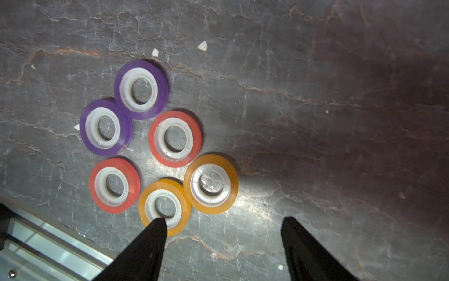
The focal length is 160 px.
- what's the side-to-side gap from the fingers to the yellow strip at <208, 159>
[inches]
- 0.6 in left
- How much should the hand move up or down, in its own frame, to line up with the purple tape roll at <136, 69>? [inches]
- 2.9 in up
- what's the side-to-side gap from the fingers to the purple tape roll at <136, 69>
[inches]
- 3.3 in left
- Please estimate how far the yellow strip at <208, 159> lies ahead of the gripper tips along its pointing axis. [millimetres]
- 69 mm
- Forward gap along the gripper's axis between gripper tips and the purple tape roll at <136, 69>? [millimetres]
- 101 mm
